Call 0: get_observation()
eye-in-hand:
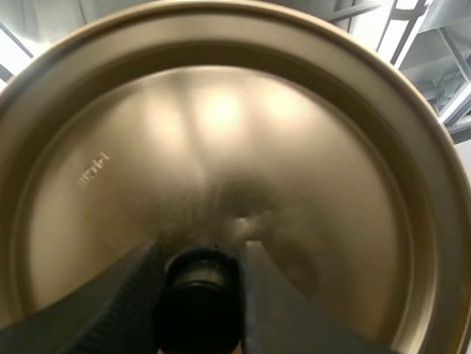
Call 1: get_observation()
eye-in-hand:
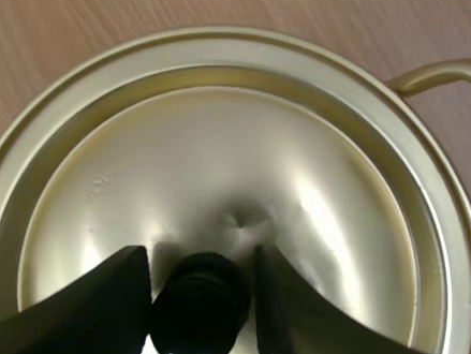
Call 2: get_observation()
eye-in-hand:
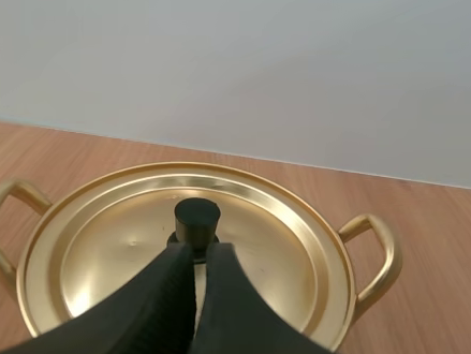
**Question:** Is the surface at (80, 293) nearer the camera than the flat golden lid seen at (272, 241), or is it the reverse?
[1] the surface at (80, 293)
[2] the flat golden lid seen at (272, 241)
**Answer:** 1

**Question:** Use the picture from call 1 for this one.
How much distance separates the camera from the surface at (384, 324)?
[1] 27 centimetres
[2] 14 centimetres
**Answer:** 2

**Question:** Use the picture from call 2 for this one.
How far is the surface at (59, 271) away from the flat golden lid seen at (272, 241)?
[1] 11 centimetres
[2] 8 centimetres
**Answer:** 1

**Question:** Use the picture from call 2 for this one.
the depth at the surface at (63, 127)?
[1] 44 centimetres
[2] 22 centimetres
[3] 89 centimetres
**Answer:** 1

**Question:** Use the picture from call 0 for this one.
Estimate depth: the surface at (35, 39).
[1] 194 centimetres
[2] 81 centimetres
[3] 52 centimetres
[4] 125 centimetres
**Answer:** 1

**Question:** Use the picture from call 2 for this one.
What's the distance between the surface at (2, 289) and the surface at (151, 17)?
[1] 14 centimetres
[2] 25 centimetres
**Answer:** 2

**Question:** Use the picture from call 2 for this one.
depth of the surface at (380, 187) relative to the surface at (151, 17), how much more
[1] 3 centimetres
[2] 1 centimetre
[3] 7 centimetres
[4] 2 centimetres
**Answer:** 3

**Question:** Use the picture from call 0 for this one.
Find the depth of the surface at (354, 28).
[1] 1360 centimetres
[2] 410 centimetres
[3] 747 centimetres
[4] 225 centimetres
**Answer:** 4

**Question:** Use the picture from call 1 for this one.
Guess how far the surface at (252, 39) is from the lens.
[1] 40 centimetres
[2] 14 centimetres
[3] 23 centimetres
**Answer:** 2

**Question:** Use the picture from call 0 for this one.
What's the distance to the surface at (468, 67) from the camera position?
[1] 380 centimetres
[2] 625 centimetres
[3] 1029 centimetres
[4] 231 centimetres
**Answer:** 1

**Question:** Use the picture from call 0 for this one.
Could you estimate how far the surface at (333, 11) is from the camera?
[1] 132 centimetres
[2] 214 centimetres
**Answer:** 2

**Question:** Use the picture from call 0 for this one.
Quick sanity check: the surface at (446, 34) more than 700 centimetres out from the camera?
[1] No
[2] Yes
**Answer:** 1

